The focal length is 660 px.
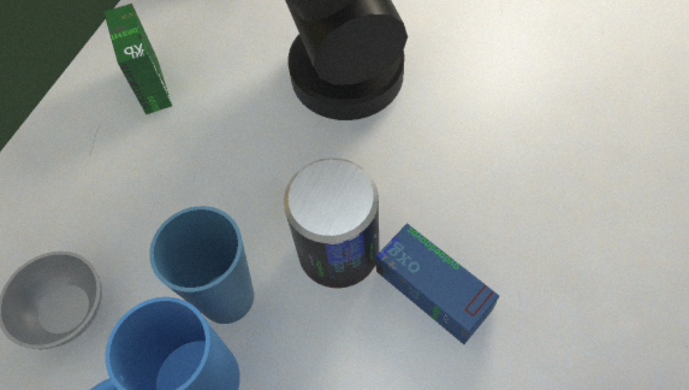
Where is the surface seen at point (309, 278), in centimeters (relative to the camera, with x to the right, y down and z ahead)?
(-3.1, 7.5, 60.0)

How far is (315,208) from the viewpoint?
20.04 inches

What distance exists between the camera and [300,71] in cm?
66.4

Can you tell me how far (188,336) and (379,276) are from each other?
6.74 inches

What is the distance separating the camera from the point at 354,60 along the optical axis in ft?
1.981

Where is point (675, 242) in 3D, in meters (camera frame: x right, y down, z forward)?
(0.303, 0.044, 0.598)

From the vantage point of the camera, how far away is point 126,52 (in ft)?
2.036

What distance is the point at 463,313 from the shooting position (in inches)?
21.21

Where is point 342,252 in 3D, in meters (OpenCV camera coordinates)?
(-0.002, 0.044, 0.518)

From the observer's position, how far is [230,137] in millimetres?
674

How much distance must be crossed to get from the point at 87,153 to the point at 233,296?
0.256 m

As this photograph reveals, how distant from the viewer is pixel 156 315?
0.503m

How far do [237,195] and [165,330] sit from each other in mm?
158

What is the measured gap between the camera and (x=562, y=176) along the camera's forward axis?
635 mm

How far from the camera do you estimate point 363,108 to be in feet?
2.158

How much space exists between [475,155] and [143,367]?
1.167ft
